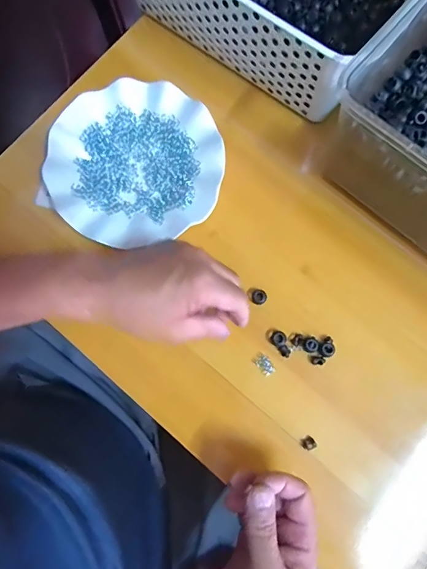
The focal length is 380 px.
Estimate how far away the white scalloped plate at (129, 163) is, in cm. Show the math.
Edges: (41, 169), (225, 169)
Real span ~ 19.8 cm
Span in pixels = 225 - 41 = 184 px
Distance from the camera = focal length * real span / span in pixels = 380 * 19.8 / 184 = 40.9 cm
